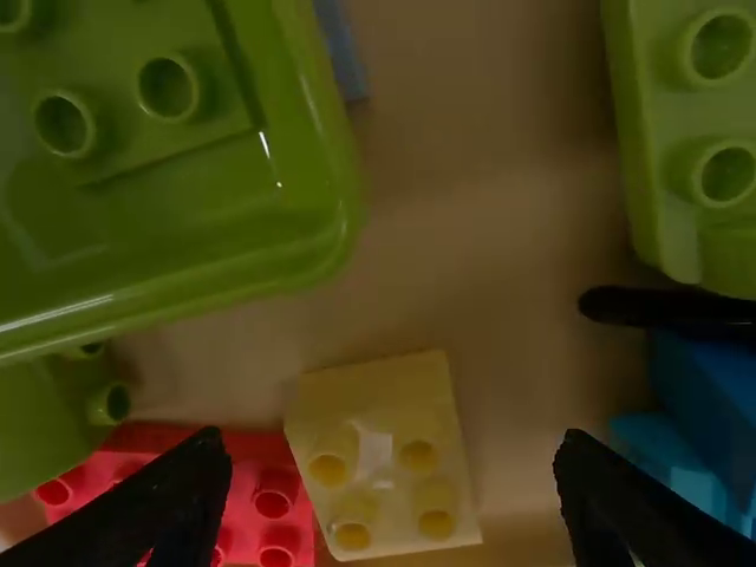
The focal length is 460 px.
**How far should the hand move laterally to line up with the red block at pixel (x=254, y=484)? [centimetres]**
3.0 cm to the left

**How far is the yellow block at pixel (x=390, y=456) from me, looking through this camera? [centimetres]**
~8.9 cm

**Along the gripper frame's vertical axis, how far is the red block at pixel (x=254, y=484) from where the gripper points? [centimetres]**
1.0 cm down

